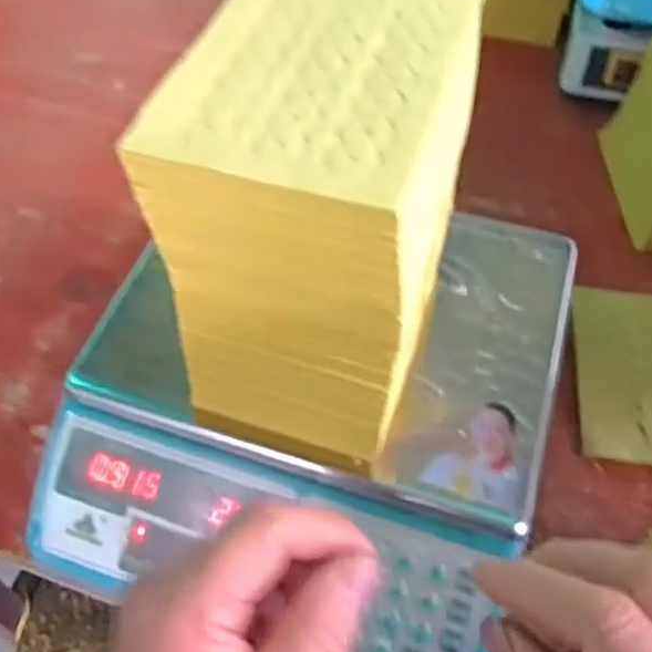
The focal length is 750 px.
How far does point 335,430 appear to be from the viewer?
437 mm

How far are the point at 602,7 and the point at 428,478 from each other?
1.736 ft

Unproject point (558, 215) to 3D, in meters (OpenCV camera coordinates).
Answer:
(0.211, -0.103, 0.691)

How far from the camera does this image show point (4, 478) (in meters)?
0.564

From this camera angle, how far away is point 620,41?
0.723 m

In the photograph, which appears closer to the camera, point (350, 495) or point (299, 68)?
point (299, 68)

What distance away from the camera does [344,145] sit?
30.1 cm

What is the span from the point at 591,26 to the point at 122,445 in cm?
59.1

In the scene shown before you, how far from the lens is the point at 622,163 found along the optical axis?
27.59 inches

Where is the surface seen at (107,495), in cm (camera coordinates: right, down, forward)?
(-14.0, 10.7, 48.3)

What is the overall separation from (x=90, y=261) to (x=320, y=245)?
16.33 inches

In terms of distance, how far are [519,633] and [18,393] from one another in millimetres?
468

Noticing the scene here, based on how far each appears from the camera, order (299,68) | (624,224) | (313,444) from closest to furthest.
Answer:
(299,68) < (313,444) < (624,224)

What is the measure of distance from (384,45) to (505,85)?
48.3 centimetres

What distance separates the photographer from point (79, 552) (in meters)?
0.482

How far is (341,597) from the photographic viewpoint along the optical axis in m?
0.249

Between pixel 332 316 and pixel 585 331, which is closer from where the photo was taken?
pixel 332 316

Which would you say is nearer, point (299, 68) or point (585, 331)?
point (299, 68)

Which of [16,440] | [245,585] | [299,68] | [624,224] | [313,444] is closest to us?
[245,585]

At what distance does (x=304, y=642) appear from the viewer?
9.44 inches

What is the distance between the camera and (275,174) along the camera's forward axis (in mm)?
292

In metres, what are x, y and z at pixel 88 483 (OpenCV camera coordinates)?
(-0.154, 0.100, 0.486)

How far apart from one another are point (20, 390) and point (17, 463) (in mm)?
61
